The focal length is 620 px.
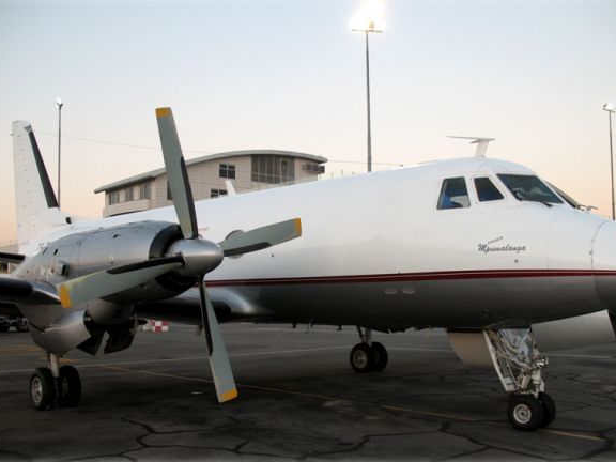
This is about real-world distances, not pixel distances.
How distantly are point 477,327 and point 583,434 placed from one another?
1.89 meters

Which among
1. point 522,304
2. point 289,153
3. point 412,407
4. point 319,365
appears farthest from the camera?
point 289,153

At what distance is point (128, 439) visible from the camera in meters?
7.65

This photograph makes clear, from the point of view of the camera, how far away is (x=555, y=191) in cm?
841

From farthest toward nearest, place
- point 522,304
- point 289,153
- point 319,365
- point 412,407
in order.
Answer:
point 289,153 → point 319,365 → point 412,407 → point 522,304

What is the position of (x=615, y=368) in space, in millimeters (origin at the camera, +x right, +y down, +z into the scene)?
(6909, 3088, 13847)

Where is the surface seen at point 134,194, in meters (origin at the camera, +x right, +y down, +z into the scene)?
(-16.44, -3.49, 59.01)

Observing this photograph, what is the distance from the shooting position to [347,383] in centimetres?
1209

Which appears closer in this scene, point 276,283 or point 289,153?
point 276,283

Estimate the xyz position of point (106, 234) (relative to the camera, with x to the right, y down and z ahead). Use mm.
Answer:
(-3007, 56, 9314)

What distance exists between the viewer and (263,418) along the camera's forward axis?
346 inches

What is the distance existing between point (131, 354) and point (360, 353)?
26.2 ft

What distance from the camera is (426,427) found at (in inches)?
320

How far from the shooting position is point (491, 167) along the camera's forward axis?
28.5 feet

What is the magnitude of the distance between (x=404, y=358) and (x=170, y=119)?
9671 mm

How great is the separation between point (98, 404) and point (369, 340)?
19.9 feet

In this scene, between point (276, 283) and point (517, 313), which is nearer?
point (517, 313)

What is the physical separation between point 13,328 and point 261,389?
2572 centimetres

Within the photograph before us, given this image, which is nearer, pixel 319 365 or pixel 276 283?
pixel 276 283

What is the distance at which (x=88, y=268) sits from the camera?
30.0ft

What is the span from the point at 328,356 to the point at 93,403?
8.10m

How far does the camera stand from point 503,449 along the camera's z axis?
6967 mm

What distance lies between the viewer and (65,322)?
9.28 metres
